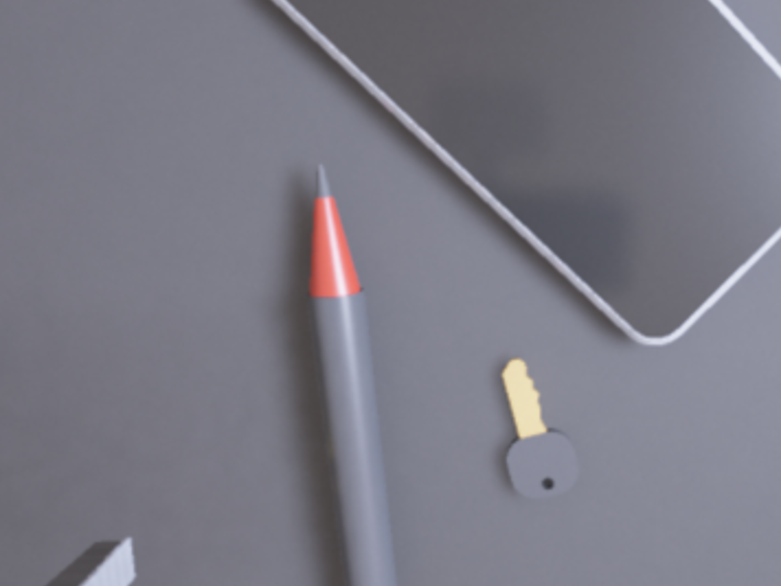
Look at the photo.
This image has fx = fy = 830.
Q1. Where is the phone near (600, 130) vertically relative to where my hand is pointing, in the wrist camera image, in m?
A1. Should be 0.06 meters up.

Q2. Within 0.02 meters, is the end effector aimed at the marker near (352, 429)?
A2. No

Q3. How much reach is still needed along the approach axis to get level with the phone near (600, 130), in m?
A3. 0.12 meters or so.

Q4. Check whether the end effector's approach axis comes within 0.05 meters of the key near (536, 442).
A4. Yes

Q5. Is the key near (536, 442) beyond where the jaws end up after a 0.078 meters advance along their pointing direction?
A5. Yes

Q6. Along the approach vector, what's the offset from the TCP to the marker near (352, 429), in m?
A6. 0.11 meters more.

